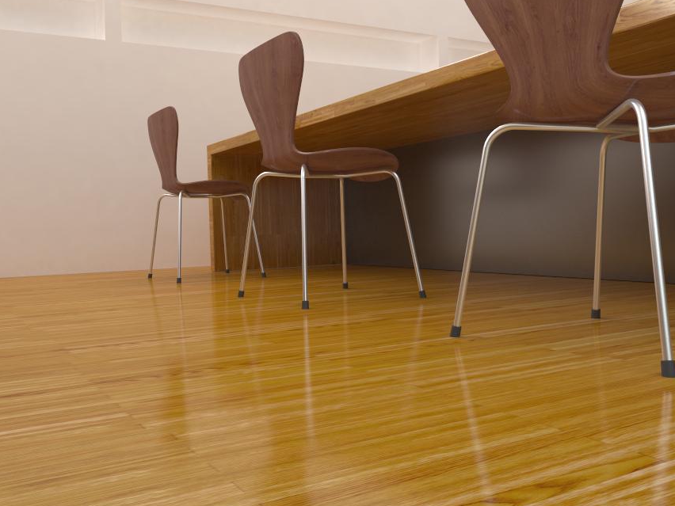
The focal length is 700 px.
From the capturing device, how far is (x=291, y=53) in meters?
1.74

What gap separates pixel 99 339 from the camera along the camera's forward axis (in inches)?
51.9

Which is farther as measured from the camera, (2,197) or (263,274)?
(2,197)

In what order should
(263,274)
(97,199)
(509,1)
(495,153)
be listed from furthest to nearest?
1. (97,199)
2. (263,274)
3. (495,153)
4. (509,1)

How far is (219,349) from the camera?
3.83 feet

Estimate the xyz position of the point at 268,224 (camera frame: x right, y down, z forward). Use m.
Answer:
(-0.34, -0.14, 3.48)

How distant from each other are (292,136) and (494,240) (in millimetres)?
1191

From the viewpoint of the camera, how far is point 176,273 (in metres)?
3.32

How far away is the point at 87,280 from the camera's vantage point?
3000 millimetres

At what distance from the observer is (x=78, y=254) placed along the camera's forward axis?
3583 mm

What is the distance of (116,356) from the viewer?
113 centimetres

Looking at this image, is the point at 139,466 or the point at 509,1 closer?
the point at 139,466

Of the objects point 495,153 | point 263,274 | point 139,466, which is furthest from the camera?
point 263,274

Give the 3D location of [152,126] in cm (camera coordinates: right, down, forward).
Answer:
(-77, -53, 291)

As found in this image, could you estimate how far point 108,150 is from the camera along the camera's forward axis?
3.65 m

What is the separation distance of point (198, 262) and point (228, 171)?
2.43 ft

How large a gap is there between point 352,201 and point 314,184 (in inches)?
8.4

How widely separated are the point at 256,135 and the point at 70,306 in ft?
3.87

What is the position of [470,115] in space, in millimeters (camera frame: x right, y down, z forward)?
(444, -462, 2352)

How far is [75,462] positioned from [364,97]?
170cm

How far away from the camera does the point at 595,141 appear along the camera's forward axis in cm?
230

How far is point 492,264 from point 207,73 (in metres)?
2.06

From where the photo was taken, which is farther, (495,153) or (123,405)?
(495,153)
